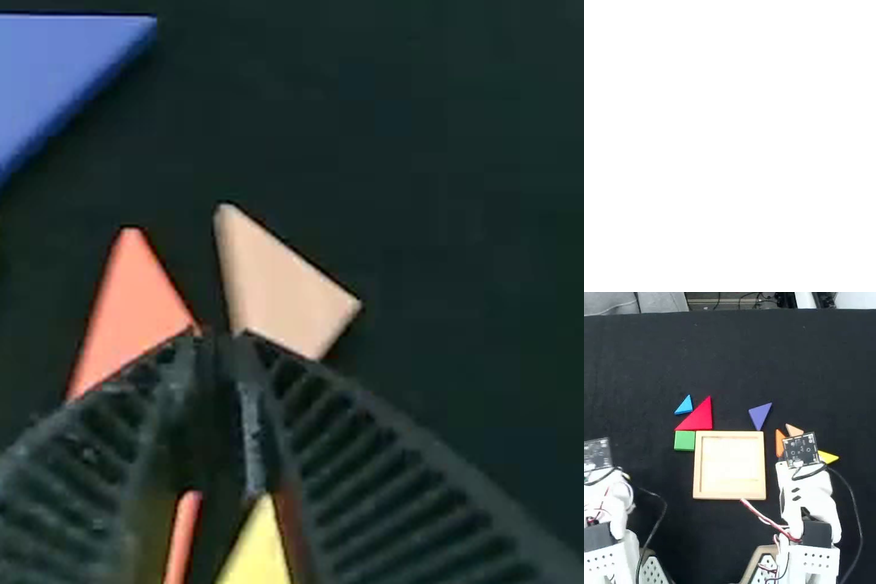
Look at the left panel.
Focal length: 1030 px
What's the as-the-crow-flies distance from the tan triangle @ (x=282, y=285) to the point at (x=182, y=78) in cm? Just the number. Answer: 5.4
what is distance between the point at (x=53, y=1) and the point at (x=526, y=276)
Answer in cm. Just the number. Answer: 12.2
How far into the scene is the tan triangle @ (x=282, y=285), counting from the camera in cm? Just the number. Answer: 20.8
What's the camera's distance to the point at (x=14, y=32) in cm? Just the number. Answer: 21.2
